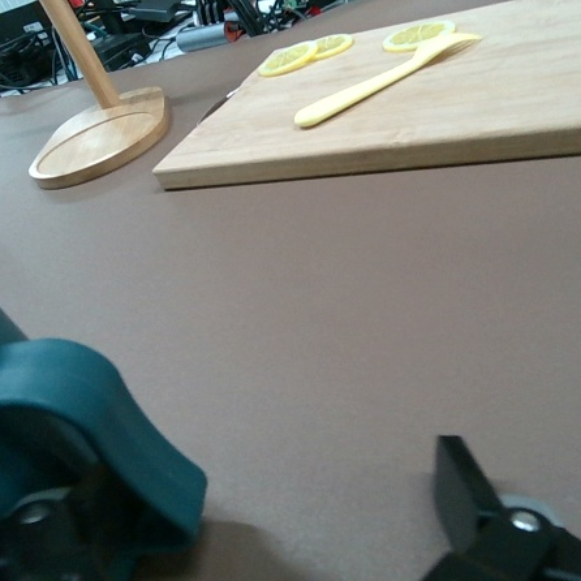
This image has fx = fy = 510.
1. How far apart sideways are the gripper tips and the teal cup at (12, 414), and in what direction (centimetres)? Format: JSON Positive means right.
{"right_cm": -5.5}
